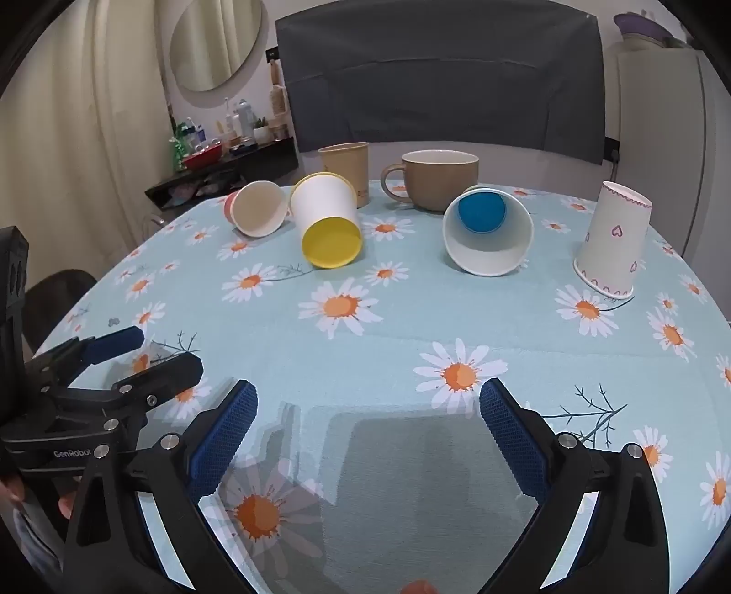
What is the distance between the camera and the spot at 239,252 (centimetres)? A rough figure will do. About 31 cm.
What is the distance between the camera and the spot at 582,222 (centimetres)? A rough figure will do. About 29 cm.
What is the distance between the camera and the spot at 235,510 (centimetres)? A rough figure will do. About 10 cm.
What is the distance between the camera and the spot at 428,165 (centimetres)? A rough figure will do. About 28 cm.
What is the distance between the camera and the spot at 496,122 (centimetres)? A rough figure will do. About 69 cm.
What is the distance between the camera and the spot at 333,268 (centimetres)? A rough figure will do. About 25 cm.
